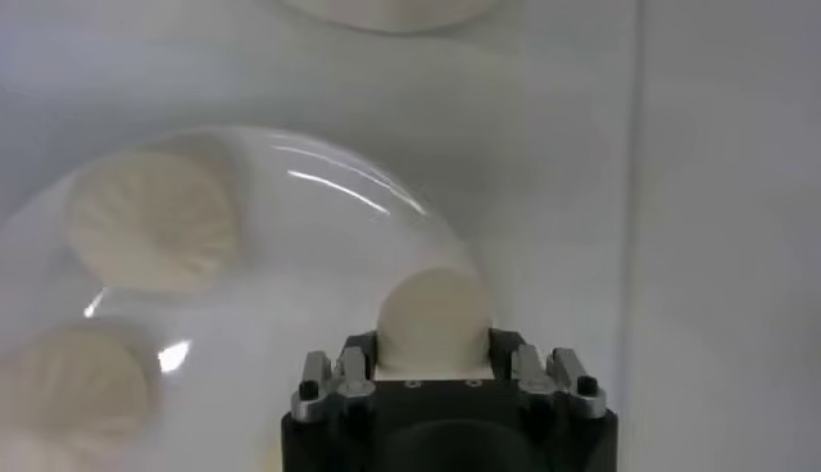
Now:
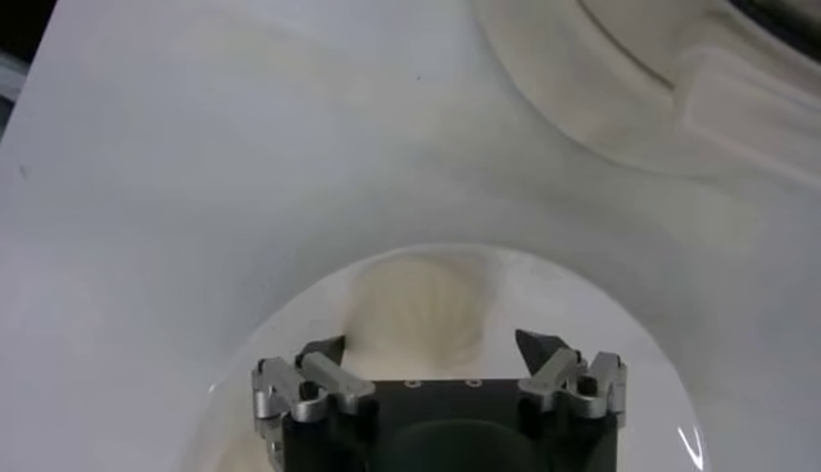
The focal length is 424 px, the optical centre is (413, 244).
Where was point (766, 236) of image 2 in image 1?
[521, 79]
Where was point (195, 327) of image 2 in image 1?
out of view
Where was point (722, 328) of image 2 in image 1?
[494, 172]
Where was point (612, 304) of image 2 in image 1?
[365, 163]
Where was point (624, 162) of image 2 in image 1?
[363, 25]
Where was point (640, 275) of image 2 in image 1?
[405, 135]
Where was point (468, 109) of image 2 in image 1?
out of view
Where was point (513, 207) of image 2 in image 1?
[260, 90]
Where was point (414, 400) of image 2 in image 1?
on the gripper
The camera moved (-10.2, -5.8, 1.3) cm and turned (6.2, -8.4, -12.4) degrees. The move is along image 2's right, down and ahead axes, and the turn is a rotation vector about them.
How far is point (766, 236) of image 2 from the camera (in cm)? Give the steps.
Same point in image 1: (521, 79)
Lens distortion: small
Corrected for the turn = (521, 79) rotated by (-6.2, 8.4, 12.4) degrees = (614, 156)
Disparity in x = 614 - 766 = -152 px
Pixels from centre = 614 - 413 = 201 px
Depth = (focal length * move right - pixels from centre * move ahead) / disparity = (424 * (-10.2) - 201 * 1.3) / (-152) = (-4324.8 - 261.3) / (-152) = -4586.1 / (-152) = 30.2 cm
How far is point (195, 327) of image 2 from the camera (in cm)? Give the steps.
Same point in image 1: out of view, so can't triangulate
Depth: about 24.7 cm
